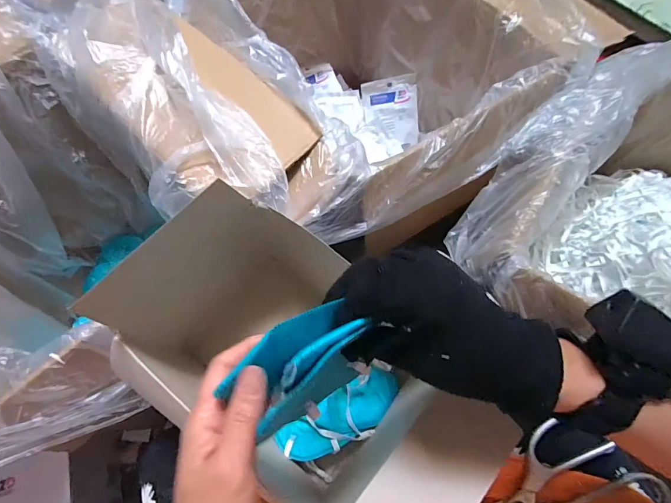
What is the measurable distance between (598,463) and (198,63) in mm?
708

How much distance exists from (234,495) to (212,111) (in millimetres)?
461

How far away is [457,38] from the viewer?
0.73 meters

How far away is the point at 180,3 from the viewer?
2.219 feet

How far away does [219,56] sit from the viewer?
568 mm

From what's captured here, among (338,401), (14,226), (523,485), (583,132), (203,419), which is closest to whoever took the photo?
(203,419)

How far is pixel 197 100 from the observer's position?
1.647ft

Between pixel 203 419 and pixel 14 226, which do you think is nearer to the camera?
pixel 203 419

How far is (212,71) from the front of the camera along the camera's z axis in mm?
557

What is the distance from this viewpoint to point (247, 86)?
56.1cm

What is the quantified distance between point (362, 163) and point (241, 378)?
1.177 ft

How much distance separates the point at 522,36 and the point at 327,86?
19.41 inches

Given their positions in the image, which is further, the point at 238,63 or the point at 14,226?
the point at 14,226

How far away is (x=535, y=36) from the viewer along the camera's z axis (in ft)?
1.96

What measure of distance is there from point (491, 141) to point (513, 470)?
0.44m

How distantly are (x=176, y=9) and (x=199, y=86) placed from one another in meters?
0.30

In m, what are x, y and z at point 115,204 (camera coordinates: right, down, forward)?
(-0.556, -0.118, 0.884)

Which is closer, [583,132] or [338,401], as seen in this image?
[338,401]

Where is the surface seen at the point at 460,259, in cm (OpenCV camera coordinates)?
(18.4, 1.3, 55.6)

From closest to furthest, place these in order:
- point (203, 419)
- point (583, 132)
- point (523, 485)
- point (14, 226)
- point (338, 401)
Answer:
point (203, 419)
point (523, 485)
point (338, 401)
point (583, 132)
point (14, 226)

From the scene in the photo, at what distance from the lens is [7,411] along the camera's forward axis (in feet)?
1.29

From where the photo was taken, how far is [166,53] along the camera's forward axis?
0.54 metres

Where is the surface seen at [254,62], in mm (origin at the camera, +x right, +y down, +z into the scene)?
(-130, -297, 576)
